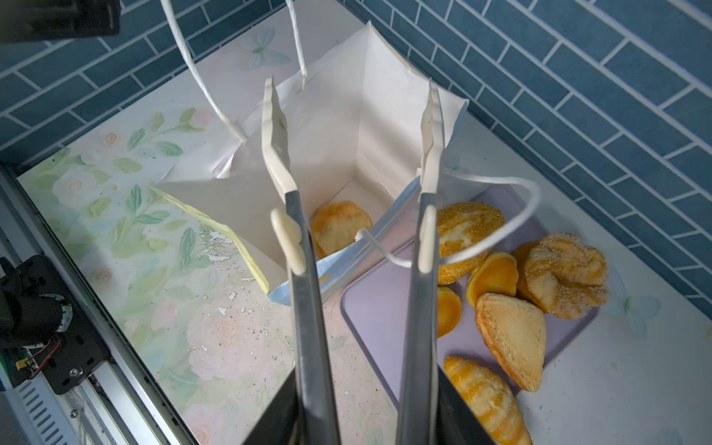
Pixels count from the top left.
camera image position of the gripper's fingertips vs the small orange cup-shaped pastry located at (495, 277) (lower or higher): Lower
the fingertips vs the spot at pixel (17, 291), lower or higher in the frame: Lower
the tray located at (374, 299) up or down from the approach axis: Down
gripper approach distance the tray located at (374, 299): 263 mm
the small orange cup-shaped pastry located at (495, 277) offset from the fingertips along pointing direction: 253 mm
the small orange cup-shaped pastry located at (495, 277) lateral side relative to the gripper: Right
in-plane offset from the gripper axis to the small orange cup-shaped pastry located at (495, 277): Right: 209 mm / down: 142 mm
